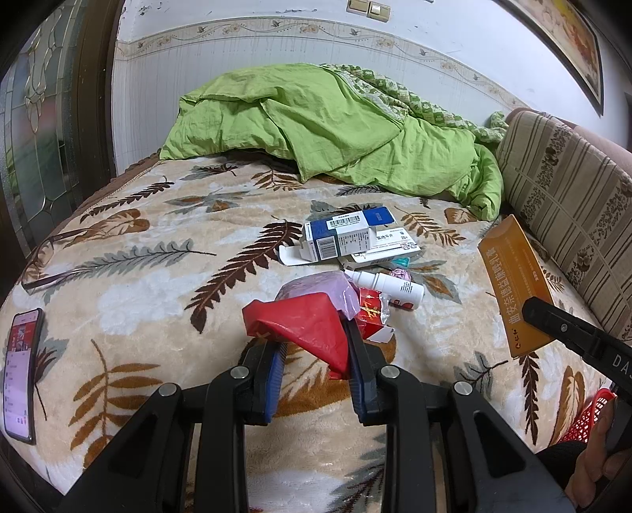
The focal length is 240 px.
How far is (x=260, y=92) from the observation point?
0.479m

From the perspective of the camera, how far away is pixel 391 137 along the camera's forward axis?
58.9 cm

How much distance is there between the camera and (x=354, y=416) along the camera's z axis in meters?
0.154

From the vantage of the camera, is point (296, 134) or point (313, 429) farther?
point (296, 134)

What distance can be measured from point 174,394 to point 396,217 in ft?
1.599

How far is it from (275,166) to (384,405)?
0.600m

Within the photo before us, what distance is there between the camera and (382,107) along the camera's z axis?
56.2 cm

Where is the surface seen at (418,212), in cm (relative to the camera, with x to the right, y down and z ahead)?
(24.4, -12.0, 52.8)

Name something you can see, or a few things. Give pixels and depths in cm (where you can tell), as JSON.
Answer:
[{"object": "red basket", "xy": [589, 414]}, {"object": "green quilt", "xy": [328, 130], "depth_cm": 51.2}, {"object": "red plastic wrapper", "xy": [304, 328], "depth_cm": 8.5}, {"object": "white bottle", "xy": [389, 286], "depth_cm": 26.3}, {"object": "striped cushion", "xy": [573, 205]}, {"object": "lilac bag", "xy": [316, 286]}]

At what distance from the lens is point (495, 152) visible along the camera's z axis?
0.610 meters

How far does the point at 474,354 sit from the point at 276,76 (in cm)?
72.6

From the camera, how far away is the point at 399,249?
1.042 ft

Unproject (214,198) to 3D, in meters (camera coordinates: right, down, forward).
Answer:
(-0.188, -0.121, 0.415)

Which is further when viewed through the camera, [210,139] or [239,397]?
[210,139]

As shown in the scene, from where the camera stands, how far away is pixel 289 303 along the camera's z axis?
0.089 meters

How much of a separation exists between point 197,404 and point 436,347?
230mm

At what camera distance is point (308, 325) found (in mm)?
87

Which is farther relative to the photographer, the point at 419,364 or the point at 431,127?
the point at 431,127
